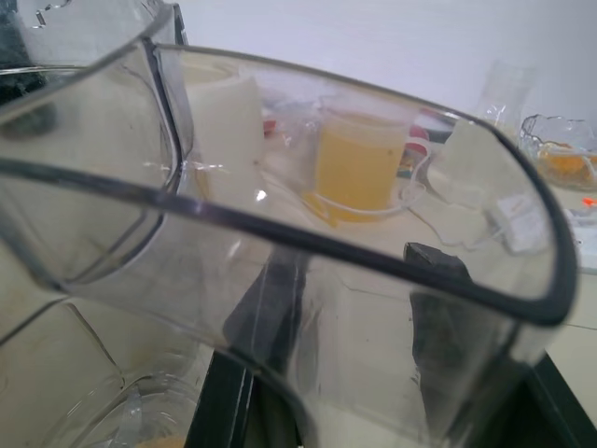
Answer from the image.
**Question:** the depth at the spot at pixel [546, 368] (inches)? Answer in JSON.
**Answer:** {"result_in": 2.6}

**Question:** the depth at the spot at pixel [221, 380] (inches)? Answer in JSON.
**Answer:** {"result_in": 2.4}

**Question:** Distance from the spot at pixel [221, 380] to the spot at pixel [546, 368] (inches)? Answer in JSON.
**Answer:** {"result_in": 2.2}

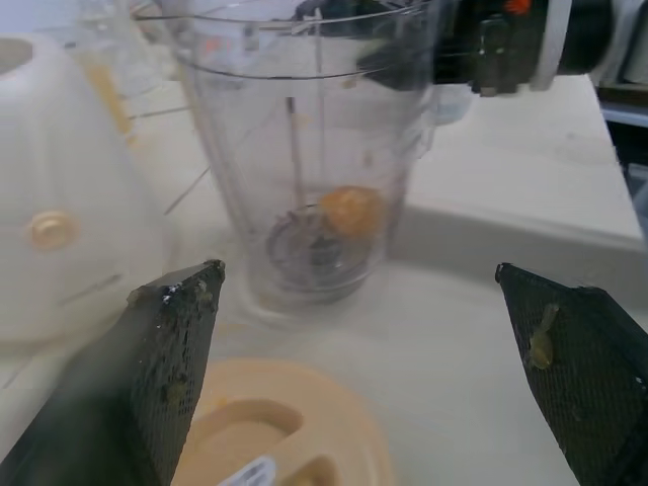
**Question:** the depth at the spot at pixel [44, 149] (inches)? Answer in JSON.
**Answer:** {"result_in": 7.5}

**Question:** the depth at the spot at pixel [162, 375] (inches)? Answer in JSON.
**Answer:** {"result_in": 2.5}

**Question:** Distance from the spot at pixel [77, 224] to the spot at pixel [162, 375] (inches)? Answer in JSON.
**Answer:** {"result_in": 7.3}

